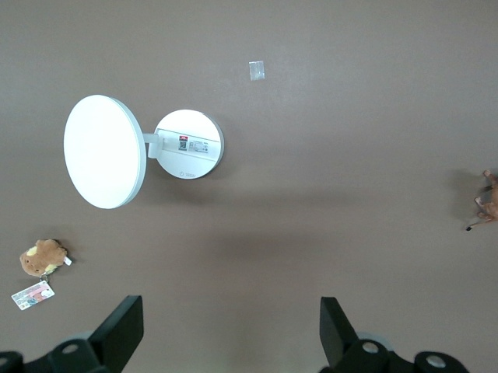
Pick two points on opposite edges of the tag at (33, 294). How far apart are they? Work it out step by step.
Real span: about 7.8 cm
Endpoints: (16, 303), (50, 287)
Span in pixels = sqrt((50 - 16)^2 + (303 - 287)^2) = 38 px
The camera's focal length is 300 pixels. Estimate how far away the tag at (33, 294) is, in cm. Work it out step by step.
Distance from the camera = focal length * real span / span in pixels = 300 * 7.8 / 38 = 61.6 cm
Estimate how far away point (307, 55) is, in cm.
50.5
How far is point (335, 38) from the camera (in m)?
0.497
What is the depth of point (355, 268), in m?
0.573
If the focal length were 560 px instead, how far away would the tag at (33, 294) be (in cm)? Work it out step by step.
Distance from the camera = focal length * real span / span in pixels = 560 * 7.8 / 38 = 114.9 cm
